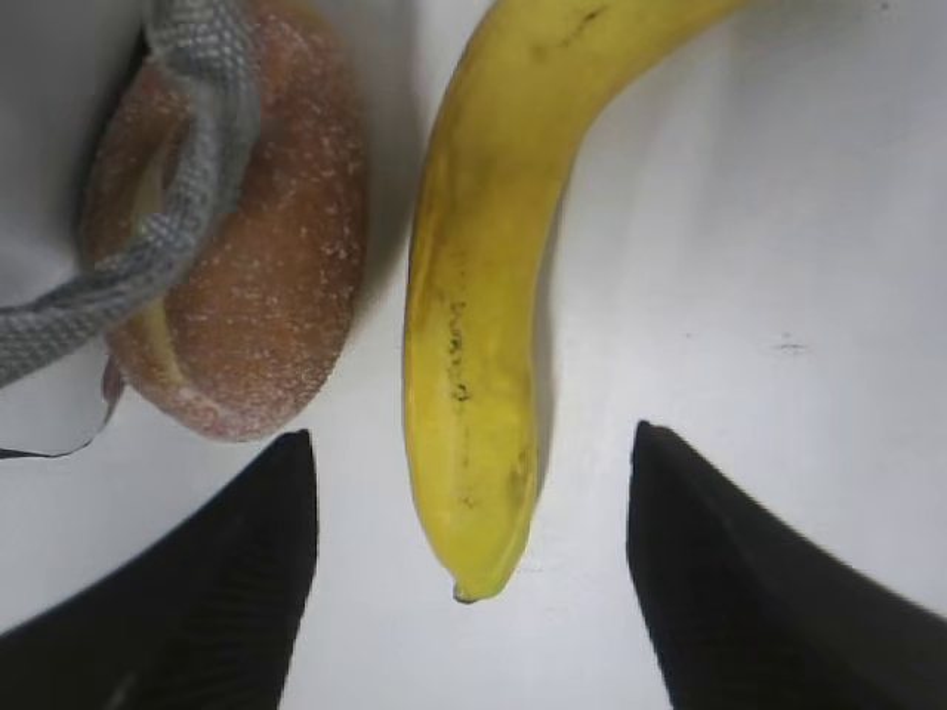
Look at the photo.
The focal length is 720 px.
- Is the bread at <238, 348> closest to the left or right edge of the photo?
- left
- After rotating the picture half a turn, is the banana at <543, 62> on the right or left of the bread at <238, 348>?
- left
